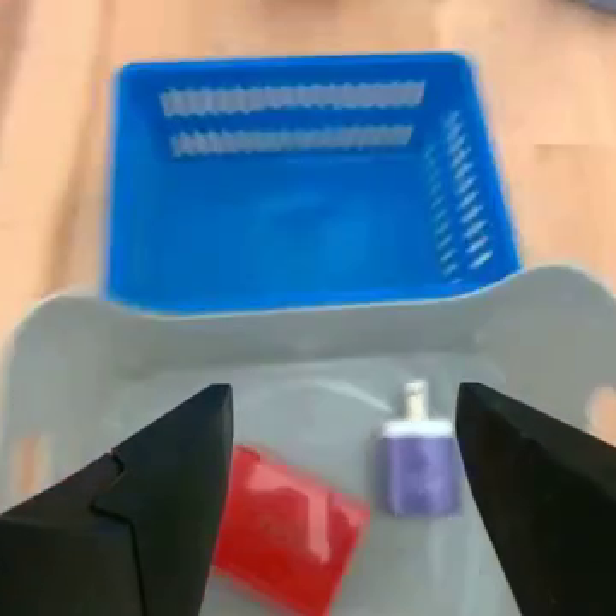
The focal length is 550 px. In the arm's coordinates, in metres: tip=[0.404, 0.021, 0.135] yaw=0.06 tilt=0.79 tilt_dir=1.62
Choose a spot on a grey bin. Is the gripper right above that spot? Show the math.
Grey bin: at (533, 336)
Spot straight below the gripper: (319, 475)
Offset right in the image ≈ 0.081 m
Offset up in the image ≈ 0.049 m
Image right, in the arm's axes = (cos(yaw), sin(yaw)) = (cos(0.06), sin(0.06)) = (0.998, 0.060)
Image up, in the arm's axes = (-sin(yaw), cos(yaw)) = (-0.060, 0.998)
Move = offset right × image right + offset up × image up = 0.081 × (0.998, 0.060) + 0.049 × (-0.060, 0.998) = (0.078, 0.054) m
Target = tip + move = (0.404, 0.021) + (0.078, 0.054) = (0.482, 0.075) m
Length of the move = √(0.078² + 0.054²) = 0.095 m
Lined up (within 0.02 m)? 0.095 ≥ 0.02, so no
